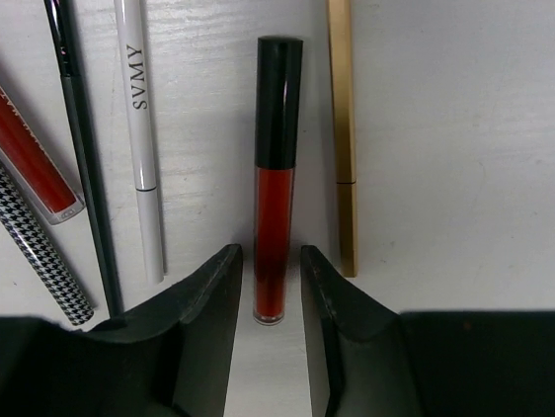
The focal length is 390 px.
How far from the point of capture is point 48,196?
0.13 m

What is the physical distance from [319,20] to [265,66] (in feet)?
0.07

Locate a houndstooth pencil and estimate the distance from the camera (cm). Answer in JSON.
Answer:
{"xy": [32, 231], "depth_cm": 13.9}

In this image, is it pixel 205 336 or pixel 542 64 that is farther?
pixel 542 64

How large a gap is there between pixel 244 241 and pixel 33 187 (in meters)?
0.07

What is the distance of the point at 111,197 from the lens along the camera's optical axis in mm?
137

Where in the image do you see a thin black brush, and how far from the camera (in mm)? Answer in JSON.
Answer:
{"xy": [77, 133], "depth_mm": 123}

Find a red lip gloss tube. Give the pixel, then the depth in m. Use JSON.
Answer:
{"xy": [273, 177], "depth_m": 0.121}

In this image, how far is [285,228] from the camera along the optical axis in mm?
136

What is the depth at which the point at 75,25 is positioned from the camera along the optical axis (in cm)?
11.2

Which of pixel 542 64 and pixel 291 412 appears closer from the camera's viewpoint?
pixel 542 64

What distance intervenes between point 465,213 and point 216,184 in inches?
3.60

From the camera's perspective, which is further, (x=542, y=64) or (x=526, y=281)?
(x=526, y=281)

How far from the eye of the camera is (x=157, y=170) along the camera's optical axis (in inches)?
5.23

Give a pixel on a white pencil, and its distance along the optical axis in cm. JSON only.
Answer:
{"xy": [136, 114], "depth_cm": 12.2}

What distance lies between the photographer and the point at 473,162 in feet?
0.43

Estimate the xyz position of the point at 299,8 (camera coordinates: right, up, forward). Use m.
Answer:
(0.006, 0.058, 0.110)

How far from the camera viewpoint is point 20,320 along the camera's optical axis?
0.115 feet

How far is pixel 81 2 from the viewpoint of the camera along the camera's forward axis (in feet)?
0.36

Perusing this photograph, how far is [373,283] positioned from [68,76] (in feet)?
0.42

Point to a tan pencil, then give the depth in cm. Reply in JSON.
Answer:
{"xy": [342, 114], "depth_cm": 12.1}

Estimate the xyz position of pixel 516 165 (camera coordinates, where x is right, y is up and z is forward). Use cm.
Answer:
(8.4, 1.5, 13.2)
